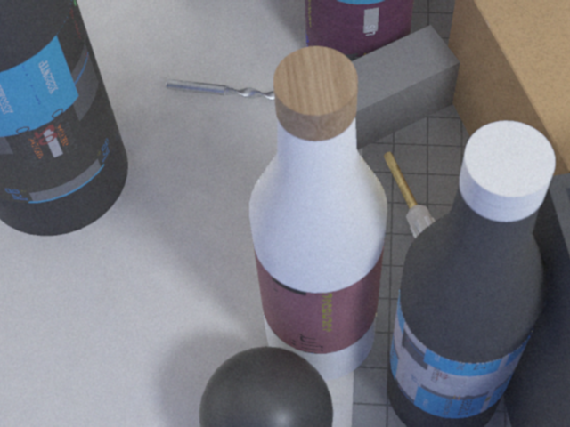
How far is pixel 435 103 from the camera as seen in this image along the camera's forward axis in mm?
621

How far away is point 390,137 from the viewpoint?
623 mm

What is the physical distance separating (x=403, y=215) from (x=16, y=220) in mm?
223

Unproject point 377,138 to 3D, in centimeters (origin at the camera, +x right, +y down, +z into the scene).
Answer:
(5.6, -4.6, 61.9)

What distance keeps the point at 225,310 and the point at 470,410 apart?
154 millimetres

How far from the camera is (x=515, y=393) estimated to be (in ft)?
1.686

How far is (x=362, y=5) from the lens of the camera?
1.892ft

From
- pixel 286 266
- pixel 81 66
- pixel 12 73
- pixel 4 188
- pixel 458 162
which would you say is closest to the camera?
pixel 286 266

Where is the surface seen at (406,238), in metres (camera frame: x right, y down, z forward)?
(0.070, 0.015, 0.589)

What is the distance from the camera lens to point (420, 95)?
0.604m

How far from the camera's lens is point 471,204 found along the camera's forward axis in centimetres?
35.2

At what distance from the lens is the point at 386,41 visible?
2.005ft

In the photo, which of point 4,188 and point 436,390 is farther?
point 4,188

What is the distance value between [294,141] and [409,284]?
0.085 m

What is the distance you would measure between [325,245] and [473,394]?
0.109 meters

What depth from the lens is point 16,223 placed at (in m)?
0.593

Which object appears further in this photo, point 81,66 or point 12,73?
point 81,66

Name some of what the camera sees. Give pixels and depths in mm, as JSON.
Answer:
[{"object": "bottle", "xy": [473, 285], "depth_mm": 389}, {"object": "block", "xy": [403, 84], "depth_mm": 589}]
